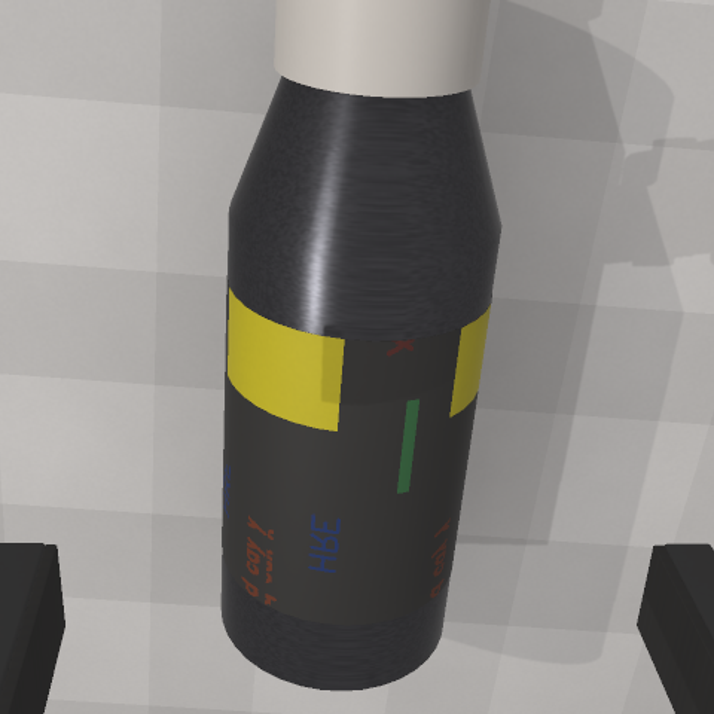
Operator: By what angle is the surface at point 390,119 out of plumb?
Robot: Approx. 70°
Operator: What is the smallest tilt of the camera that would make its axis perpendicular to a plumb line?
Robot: Approx. 62°
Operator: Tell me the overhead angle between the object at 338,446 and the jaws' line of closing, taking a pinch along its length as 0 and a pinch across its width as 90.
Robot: Approx. 88°
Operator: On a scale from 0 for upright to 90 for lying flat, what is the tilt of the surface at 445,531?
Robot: Approx. 36°
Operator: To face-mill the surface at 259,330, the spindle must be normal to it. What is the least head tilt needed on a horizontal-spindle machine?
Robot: Approx. 43°
